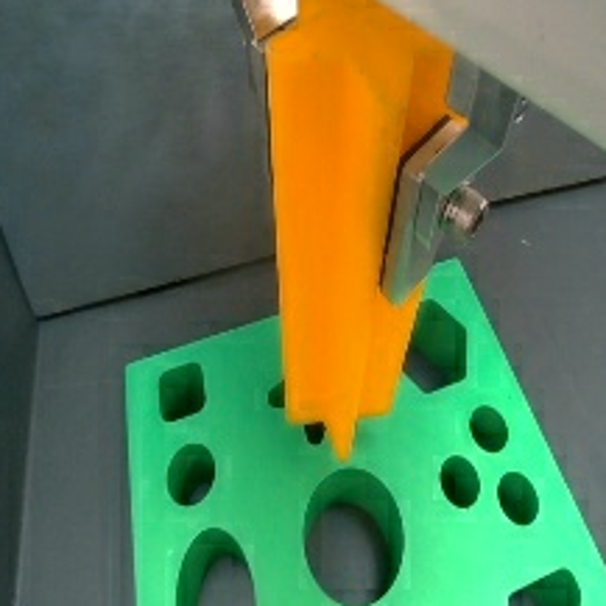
1. Where along the depth axis is the point at (74, 512), counting from the camera?
(A) 7.2 cm
(B) 27.9 cm
(C) 14.2 cm
(B)
2. Range to the point at (529, 247)?
(A) 37.5 cm
(B) 59.9 cm
(A)
3. depth of the point at (518, 568) relative to the point at (378, 74), how much more
(A) 10.9 cm
(B) 47.6 cm
(C) 22.8 cm
(A)
4. Can you tell if the point at (576, 498) is more than 20 cm away from the camera?
(A) Yes
(B) No
(A)
